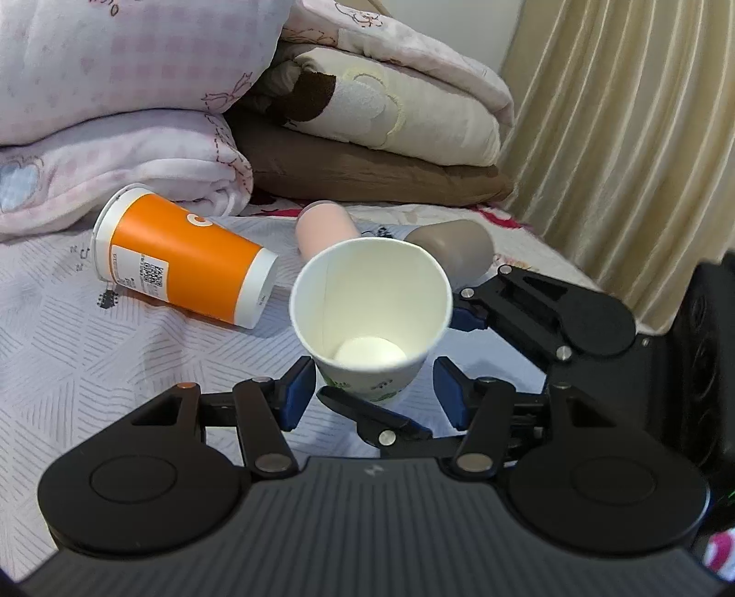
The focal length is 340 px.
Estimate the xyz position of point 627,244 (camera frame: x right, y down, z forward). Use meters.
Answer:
(0.719, -0.110, 0.757)

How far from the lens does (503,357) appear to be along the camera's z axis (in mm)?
308

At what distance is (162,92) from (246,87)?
10.5cm

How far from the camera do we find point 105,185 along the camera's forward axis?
238 millimetres

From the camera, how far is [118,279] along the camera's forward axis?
20.0 centimetres

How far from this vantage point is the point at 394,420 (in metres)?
0.131

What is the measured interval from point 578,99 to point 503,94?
529 mm

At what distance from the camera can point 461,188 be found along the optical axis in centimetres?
69.2

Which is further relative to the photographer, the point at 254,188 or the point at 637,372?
the point at 254,188

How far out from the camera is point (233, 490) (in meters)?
0.050

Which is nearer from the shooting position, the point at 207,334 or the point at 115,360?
the point at 115,360

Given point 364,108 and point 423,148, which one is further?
point 423,148

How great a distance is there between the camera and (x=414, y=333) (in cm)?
15.3

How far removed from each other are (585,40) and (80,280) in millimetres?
1446

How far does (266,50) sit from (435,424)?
1.266 feet

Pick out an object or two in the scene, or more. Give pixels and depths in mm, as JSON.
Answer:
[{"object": "grey cup", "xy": [455, 248], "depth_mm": 328}, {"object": "beige curtain", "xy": [620, 138], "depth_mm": 772}, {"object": "orange cup", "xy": [184, 262], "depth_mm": 203}, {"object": "pink cup", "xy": [322, 230], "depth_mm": 300}]

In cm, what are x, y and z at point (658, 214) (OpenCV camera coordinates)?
(78.3, -19.0, 67.1)

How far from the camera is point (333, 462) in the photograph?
0.061 meters
